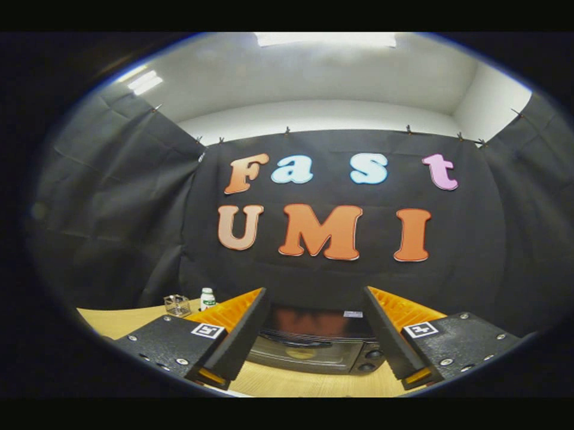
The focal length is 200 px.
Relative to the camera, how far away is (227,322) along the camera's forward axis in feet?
0.31

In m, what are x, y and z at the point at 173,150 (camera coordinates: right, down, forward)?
(-0.872, -0.556, 1.221)

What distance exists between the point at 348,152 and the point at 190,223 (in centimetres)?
120.8

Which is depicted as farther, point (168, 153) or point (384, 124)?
point (384, 124)

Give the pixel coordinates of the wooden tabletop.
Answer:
(301, 385)

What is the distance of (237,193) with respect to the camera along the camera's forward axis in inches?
48.23

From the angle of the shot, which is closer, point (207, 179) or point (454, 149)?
point (454, 149)

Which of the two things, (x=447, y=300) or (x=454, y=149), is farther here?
(x=454, y=149)

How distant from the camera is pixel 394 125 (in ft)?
5.41

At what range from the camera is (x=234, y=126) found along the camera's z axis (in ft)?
7.03

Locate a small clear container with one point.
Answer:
[177,304]

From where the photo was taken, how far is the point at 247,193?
119.2cm

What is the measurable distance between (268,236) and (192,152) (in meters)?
1.04

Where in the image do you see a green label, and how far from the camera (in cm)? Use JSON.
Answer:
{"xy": [207, 298], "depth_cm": 64.2}

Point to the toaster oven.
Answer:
(313,346)

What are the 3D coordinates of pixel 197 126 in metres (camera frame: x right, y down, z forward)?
(-1.358, -1.462, 2.377)

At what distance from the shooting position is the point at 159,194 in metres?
1.16

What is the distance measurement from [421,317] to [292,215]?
0.94 metres

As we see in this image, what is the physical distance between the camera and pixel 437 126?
152.0 cm

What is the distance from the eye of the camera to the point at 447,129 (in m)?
1.48

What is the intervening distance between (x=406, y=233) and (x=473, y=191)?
0.52m
